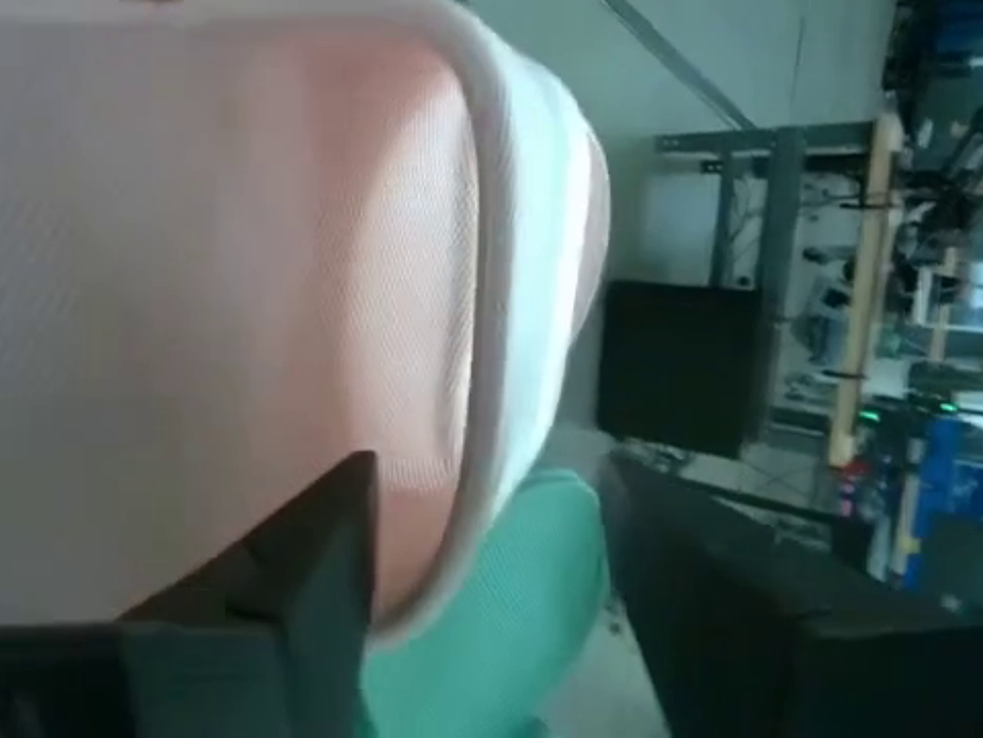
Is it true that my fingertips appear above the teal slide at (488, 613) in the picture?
Yes
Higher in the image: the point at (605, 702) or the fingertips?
The fingertips
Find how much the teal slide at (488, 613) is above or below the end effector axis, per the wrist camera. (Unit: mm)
down: 72
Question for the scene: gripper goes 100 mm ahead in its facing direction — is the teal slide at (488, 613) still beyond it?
No
